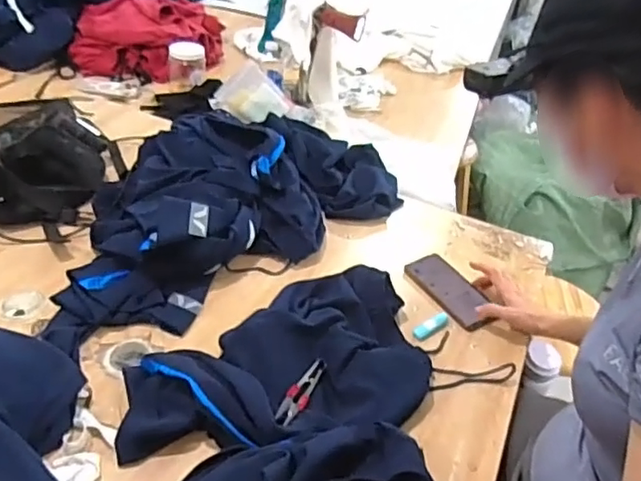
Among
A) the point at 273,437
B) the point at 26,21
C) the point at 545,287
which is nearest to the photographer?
the point at 273,437

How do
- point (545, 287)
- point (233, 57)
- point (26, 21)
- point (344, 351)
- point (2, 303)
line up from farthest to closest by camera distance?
point (233, 57), point (26, 21), point (545, 287), point (2, 303), point (344, 351)

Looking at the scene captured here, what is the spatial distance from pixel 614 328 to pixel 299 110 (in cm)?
93.6

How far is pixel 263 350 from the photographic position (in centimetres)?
77.5

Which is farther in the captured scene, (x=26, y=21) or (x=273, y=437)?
(x=26, y=21)

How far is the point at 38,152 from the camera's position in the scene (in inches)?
42.30

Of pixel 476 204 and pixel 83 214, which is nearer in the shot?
pixel 83 214

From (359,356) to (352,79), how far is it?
3.688 feet

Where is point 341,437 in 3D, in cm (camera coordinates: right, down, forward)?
(2.4, 22.2, 67.6)

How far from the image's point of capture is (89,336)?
32.93 inches

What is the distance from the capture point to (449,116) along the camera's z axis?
1.66 metres

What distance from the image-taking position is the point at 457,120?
1646 millimetres

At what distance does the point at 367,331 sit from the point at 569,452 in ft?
1.01

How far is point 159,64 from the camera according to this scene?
161.8 cm

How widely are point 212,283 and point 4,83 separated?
1.01 meters

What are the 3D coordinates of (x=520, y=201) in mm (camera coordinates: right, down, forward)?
(690, -134, 1993)

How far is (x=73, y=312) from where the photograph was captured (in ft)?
2.72

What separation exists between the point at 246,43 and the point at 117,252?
3.865ft

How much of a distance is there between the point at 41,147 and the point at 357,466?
810 mm

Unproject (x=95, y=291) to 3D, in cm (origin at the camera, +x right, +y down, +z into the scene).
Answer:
(-32.3, 7.3, 85.2)

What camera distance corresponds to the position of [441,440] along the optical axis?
76.4 centimetres

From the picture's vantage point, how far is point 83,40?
161.5 centimetres

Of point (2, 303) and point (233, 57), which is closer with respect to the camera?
point (2, 303)
